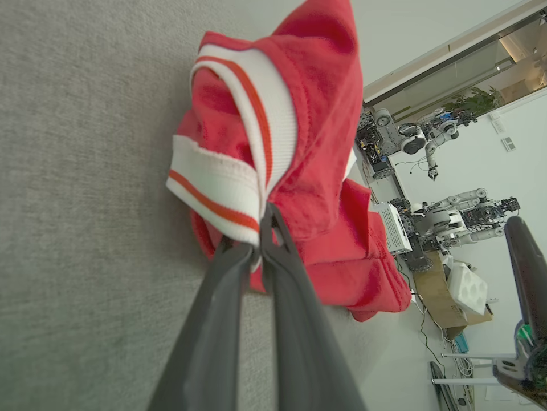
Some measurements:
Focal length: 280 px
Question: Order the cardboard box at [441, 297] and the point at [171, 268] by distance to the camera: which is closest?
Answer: point at [171, 268]

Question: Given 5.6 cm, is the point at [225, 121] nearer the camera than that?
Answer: no

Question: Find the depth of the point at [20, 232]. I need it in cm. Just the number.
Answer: 7.4

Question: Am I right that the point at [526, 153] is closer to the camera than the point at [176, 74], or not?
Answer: no

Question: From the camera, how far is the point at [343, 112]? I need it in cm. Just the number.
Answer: 12.4

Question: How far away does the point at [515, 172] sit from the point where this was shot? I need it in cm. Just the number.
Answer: 319.0

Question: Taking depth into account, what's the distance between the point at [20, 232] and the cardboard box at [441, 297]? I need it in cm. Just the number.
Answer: 308.6

